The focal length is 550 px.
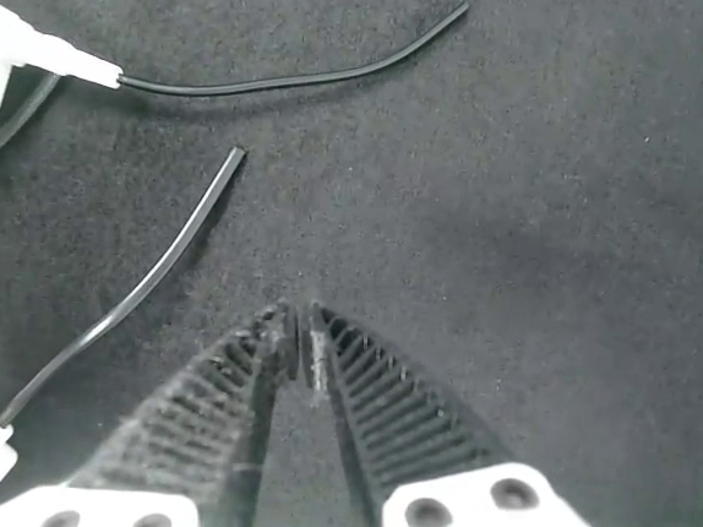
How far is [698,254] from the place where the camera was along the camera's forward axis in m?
0.21

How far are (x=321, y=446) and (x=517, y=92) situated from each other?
0.490ft

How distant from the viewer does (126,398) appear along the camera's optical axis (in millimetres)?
204

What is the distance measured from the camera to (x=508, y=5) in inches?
7.78

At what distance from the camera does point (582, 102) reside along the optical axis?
0.669 feet

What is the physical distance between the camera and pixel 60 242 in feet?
0.64

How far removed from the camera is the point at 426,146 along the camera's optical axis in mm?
201

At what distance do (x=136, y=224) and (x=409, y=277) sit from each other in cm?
10.0

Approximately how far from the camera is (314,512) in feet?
0.71

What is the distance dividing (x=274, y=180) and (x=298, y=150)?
0.54 inches

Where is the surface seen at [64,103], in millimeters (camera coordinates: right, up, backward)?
(-100, 56, -191)

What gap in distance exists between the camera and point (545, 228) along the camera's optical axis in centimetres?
20.9

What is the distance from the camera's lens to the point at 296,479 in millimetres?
213

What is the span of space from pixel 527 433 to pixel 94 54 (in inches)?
8.25

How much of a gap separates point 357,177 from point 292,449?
0.342 ft

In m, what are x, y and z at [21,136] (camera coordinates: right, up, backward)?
(-0.115, 0.044, -0.191)

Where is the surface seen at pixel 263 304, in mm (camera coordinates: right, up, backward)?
(-32, -15, -203)

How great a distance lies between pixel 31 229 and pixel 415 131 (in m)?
0.14
